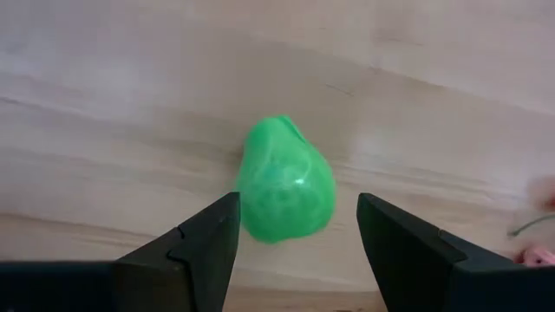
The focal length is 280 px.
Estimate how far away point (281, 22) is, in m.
0.144
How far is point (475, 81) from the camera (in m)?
0.162
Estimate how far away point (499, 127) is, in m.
0.171
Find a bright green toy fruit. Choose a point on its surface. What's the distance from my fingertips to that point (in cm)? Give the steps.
Where the fingertips would meet: pixel (305, 207), depth: about 11.0 cm
Bright green toy fruit: pixel (286, 183), depth: about 11.4 cm
Ahead = object depth - fingertip depth = 11.4 - 11.0 = 0.4 cm
Right of the fingertips: about -0.7 cm
Down from the fingertips: about -0.9 cm
Distance = sqrt(ahead^2 + right^2 + down^2) = sqrt(0.4^2 + (-0.7)^2 + (-0.9)^2) = 1.2 cm
